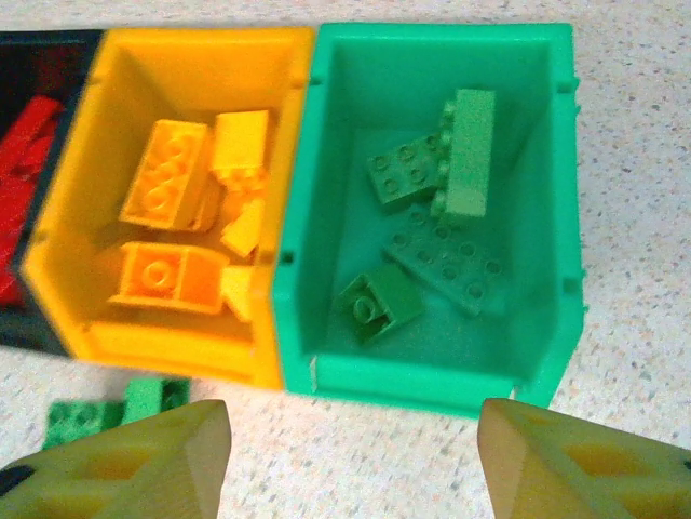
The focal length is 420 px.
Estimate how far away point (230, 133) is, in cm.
25.3
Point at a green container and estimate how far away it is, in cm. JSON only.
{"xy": [382, 83], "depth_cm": 23.0}
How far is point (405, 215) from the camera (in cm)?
24.1
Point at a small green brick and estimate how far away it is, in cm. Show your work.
Position in the image: (402, 173)
Edge pixels: (400, 146), (420, 200)
Apparent span = sqrt((420 - 400)^2 + (200 - 146)^2) = 58 px
True span: about 3.4 cm
Distance = focal length * true span / apparent span = 420 * 3.4 / 58 = 24.6 cm
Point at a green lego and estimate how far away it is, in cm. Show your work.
Position in the image: (380, 300)
Edge pixels: (351, 318), (411, 282)
Apparent span = sqrt((411 - 351)^2 + (318 - 282)^2) = 70 px
True span: about 3.8 cm
Distance = focal length * true span / apparent span = 420 * 3.8 / 70 = 22.8 cm
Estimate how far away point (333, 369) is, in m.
0.197
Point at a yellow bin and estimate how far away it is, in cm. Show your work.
Position in the image: (152, 75)
Edge pixels: (148, 368), (179, 29)
Apparent span = sqrt((179 - 148)^2 + (368 - 29)^2) = 340 px
True span: about 18.1 cm
Distance = focal length * true span / apparent span = 420 * 18.1 / 340 = 22.4 cm
